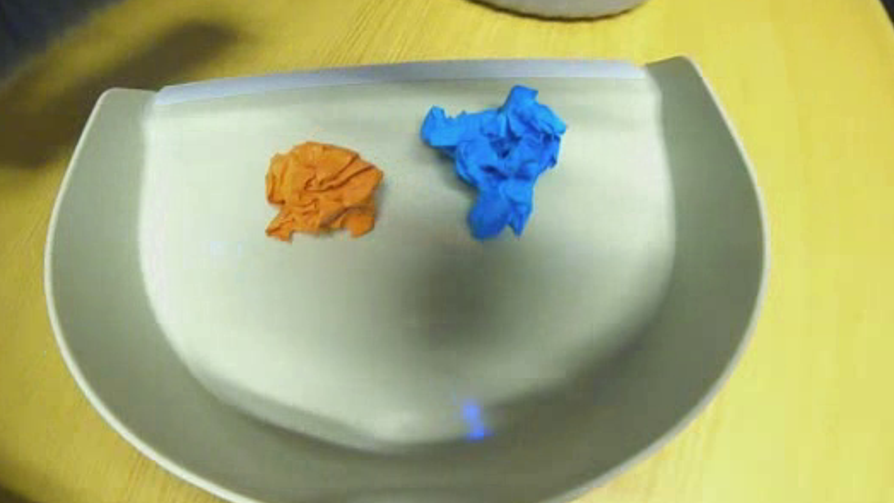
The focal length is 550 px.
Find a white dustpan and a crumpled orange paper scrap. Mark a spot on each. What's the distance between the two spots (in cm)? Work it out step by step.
White dustpan: at (402, 296), depth: about 17.1 cm
Crumpled orange paper scrap: at (320, 189), depth: about 17.9 cm
Gap in the image plane: about 4.8 cm
Depth gap = 17.9 - 17.1 = 0.8 cm
Distance = sqrt(gap in the image plane^2 + depth gap^2) = sqrt(4.8^2 + 0.8^2) = 4.9 cm
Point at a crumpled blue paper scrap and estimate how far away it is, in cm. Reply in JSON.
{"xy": [498, 154], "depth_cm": 17.4}
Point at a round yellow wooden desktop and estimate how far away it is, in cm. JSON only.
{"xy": [846, 296], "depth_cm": 18.4}
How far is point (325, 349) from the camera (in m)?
0.166
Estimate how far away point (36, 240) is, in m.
0.218
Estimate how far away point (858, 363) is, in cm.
17.0
